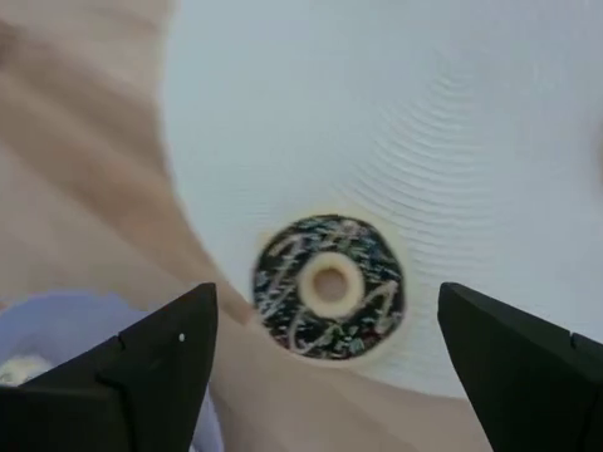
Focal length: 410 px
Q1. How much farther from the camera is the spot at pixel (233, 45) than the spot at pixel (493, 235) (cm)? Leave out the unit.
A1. 4.3

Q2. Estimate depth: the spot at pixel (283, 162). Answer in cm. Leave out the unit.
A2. 24.0

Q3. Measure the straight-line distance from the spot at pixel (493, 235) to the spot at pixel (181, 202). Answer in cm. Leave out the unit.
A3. 17.7

